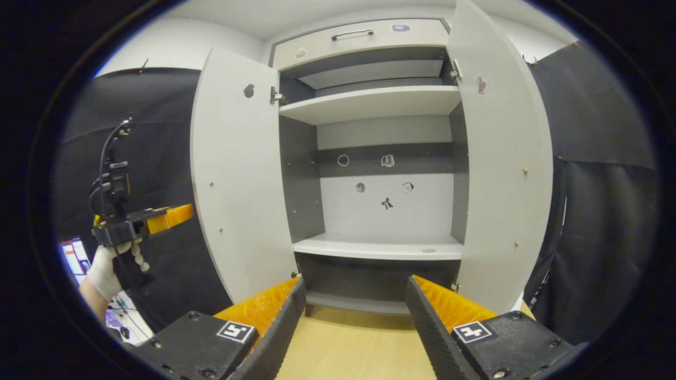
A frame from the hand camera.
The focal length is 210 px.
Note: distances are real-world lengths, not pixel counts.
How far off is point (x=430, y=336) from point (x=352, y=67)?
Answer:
70.6 centimetres.
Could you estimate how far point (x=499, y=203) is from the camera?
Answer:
23.4 centimetres.
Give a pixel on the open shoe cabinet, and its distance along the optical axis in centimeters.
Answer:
(x=383, y=179), 76.7 centimetres
